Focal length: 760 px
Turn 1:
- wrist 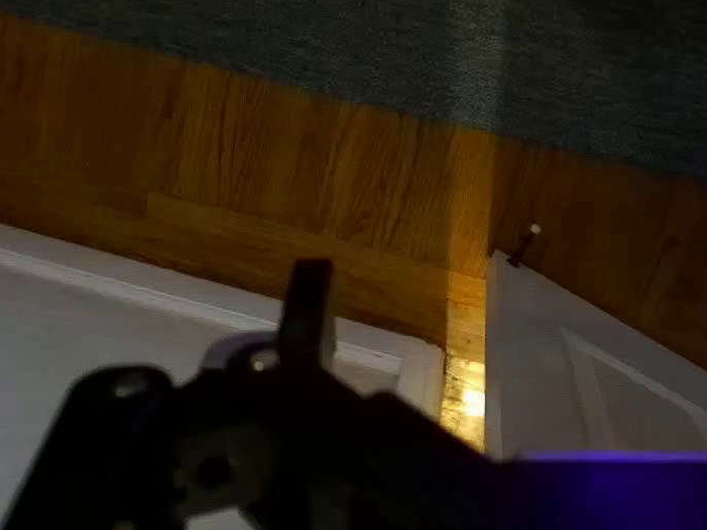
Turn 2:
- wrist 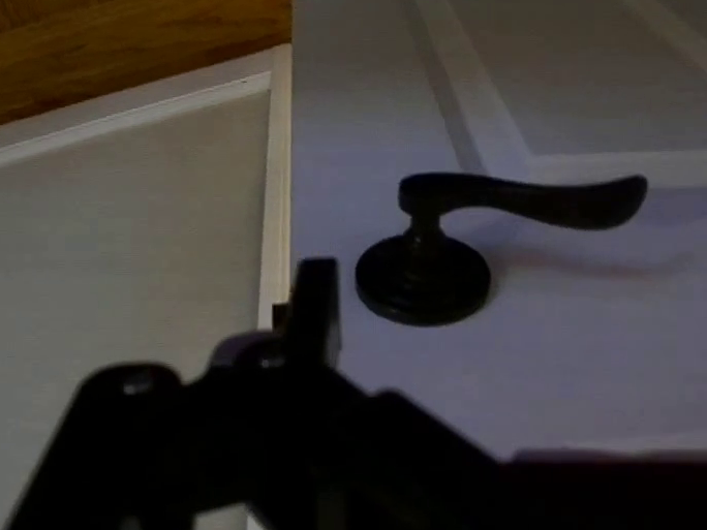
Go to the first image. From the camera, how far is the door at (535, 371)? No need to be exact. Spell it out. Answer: Ninety-five centimetres
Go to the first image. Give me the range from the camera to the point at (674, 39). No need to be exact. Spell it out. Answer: One hundred twenty-four centimetres
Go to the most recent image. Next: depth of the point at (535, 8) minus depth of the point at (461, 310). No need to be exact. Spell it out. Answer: Forty centimetres
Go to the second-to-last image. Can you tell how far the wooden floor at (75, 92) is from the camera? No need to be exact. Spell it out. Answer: One hundred forty-five centimetres
